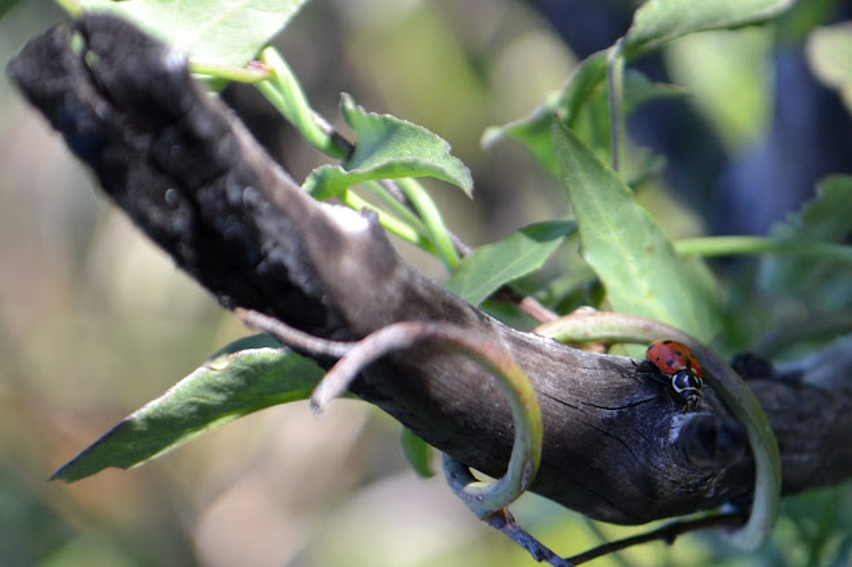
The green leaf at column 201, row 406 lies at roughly 9.0 cm from the camera.
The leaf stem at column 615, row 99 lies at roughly 10.5 cm from the camera.
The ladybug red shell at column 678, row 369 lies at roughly 8.8 cm from the camera.
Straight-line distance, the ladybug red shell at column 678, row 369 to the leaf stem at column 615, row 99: 3.0 cm.
